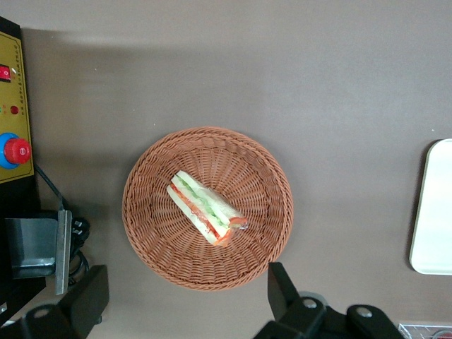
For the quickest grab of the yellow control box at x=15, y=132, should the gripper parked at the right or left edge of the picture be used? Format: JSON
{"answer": "left"}
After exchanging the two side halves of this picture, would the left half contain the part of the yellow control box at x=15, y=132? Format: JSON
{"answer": "no"}
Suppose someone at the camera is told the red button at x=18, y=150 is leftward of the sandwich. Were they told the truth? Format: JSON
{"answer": "yes"}
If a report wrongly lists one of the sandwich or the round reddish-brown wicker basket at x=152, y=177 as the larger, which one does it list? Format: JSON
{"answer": "the sandwich"}
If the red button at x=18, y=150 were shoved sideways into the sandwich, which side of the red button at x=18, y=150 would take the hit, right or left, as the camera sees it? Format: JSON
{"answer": "right"}
